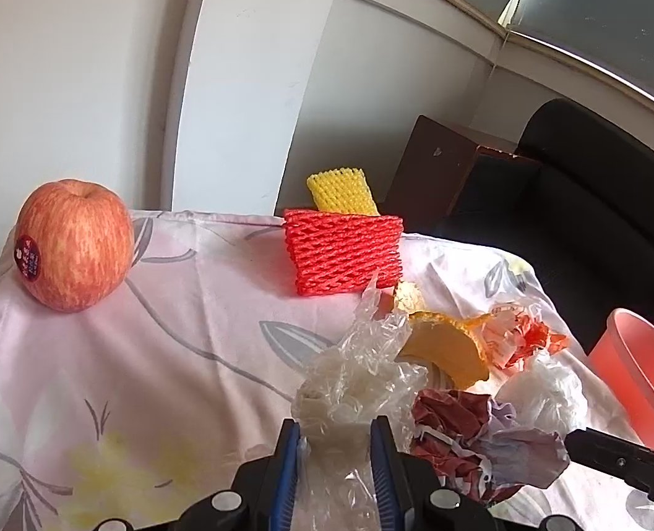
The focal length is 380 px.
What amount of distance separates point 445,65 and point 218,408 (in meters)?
1.459

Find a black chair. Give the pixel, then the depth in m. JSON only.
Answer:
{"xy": [588, 206], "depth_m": 0.972}

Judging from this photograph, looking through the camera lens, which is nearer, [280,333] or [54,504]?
[54,504]

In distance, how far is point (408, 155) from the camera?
2.966 ft

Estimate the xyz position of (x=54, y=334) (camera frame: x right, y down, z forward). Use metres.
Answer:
(-0.162, 0.033, 0.181)

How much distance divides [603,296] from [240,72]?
1.021 m

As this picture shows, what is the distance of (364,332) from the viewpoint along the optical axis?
0.146m

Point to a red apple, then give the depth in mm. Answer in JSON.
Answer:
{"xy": [74, 243], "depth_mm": 174}

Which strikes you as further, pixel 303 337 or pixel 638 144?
pixel 638 144

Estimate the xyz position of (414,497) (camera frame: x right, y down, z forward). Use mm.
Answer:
(20, 52, 73)

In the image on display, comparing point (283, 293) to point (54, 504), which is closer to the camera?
point (54, 504)

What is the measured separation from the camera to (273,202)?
3.051 ft

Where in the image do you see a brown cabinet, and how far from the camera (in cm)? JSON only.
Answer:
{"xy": [433, 162], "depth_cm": 85.2}

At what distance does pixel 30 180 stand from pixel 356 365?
823mm

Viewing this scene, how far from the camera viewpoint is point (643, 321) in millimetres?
373

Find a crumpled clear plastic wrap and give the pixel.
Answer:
(359,385)

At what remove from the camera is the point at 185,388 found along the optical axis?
0.598ft

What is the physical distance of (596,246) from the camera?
94.0 cm

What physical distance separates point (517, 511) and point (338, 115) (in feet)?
3.893

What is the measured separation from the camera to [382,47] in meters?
1.073

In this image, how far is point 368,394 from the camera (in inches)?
5.08
